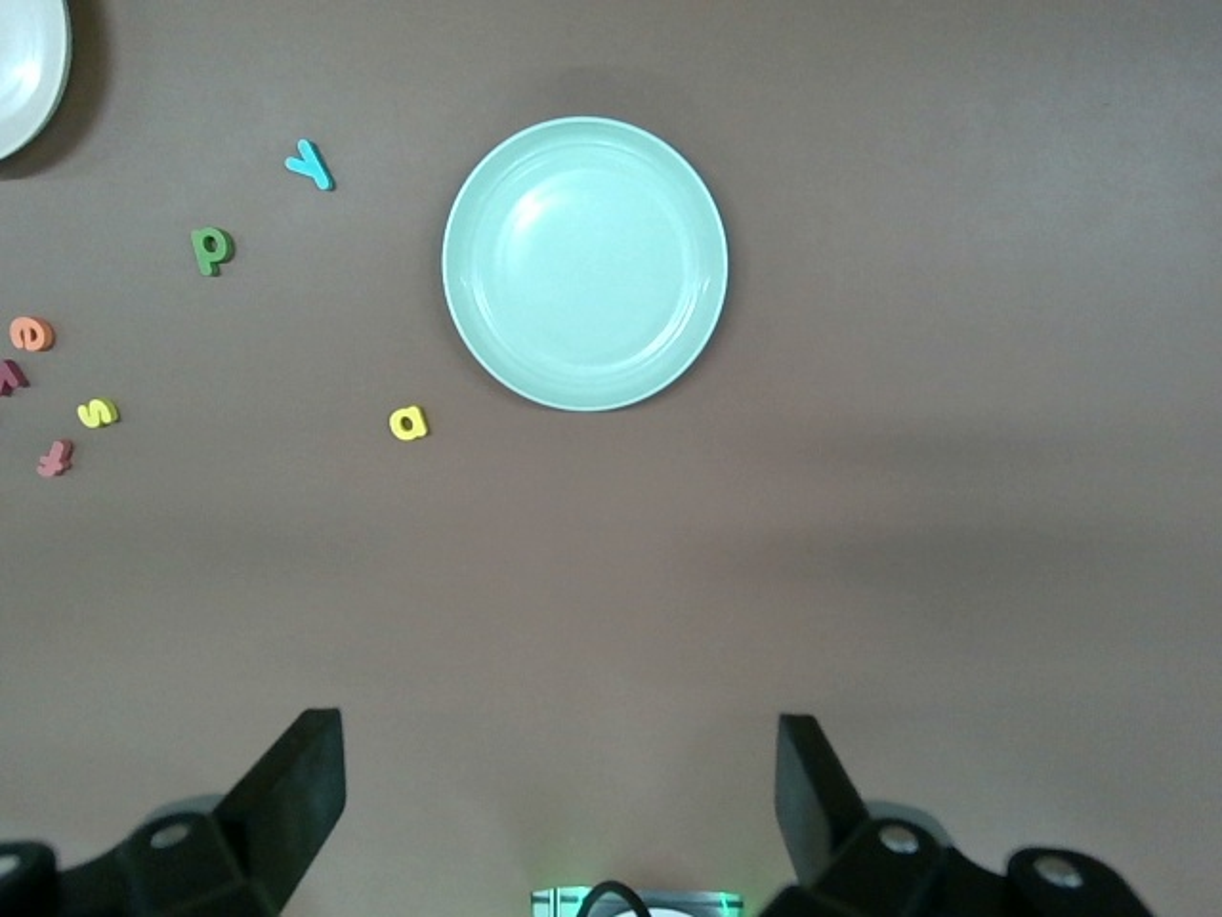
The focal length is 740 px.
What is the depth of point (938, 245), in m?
0.528
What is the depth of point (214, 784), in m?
0.658
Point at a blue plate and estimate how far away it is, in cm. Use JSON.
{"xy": [583, 256], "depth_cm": 53.0}
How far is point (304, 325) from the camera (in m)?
0.552
